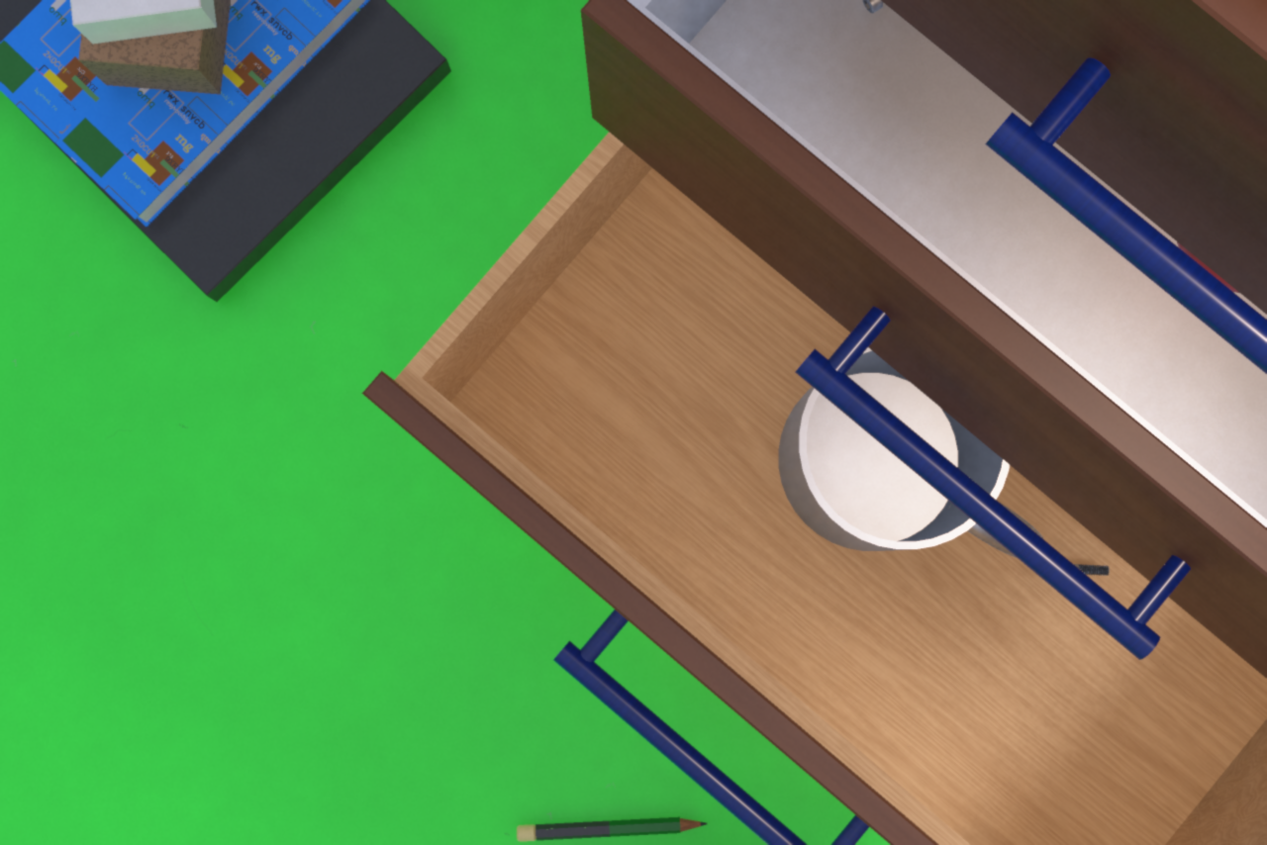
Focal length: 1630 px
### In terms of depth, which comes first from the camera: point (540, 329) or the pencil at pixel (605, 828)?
Should be point (540, 329).

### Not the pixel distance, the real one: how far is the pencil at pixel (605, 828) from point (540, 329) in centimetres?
~29.2 cm

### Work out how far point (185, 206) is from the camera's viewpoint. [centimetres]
I'd say 90.6 cm.

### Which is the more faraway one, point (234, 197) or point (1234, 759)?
I'd go with point (234, 197).

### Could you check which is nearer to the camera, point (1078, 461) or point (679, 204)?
Point (1078, 461) is closer.

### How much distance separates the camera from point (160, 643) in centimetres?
I'd say 90.9 cm.

